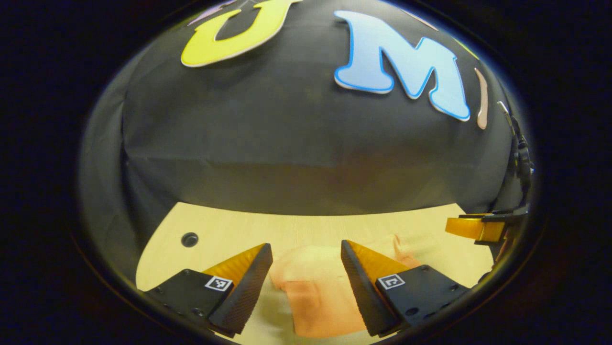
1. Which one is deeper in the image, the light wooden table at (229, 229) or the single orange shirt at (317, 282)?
The light wooden table.
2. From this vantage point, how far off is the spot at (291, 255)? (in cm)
Approx. 30.8 centimetres.
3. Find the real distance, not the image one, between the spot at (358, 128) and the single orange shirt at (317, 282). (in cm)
Approx. 37.8 centimetres.
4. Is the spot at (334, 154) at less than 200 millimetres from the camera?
No.
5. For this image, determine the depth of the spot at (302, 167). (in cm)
Approx. 35.3 centimetres.
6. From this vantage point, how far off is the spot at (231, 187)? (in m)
Approx. 0.375 metres.
